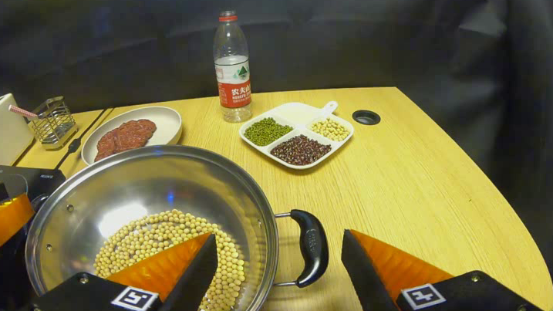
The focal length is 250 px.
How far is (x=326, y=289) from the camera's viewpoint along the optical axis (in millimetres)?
200

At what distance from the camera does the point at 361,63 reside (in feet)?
1.668

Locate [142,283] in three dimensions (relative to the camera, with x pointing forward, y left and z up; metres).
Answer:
(0.086, 0.060, -0.067)

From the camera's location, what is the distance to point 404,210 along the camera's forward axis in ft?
0.878

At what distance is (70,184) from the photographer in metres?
0.218

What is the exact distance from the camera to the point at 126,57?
46.5cm

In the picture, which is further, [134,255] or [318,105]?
[318,105]

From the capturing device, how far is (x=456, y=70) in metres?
0.479

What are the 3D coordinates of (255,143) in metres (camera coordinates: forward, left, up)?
(0.378, 0.032, 0.020)

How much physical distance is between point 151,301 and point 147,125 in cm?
43.5

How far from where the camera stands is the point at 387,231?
248 millimetres

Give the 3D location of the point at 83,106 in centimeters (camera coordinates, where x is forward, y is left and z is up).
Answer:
(52.7, 54.2, 14.0)

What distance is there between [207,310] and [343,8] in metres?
0.599

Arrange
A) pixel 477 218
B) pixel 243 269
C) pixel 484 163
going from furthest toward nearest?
1. pixel 484 163
2. pixel 477 218
3. pixel 243 269

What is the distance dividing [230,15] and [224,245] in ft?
1.247

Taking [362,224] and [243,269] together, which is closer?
[243,269]

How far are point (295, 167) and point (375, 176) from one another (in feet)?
0.367

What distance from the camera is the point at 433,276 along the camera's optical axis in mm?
83

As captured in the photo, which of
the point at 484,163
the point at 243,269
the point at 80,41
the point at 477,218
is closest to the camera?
the point at 243,269

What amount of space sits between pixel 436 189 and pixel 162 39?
1.995 ft

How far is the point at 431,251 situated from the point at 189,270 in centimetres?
24.5

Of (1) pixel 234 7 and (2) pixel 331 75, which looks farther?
(2) pixel 331 75

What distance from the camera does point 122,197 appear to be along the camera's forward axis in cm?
25.9
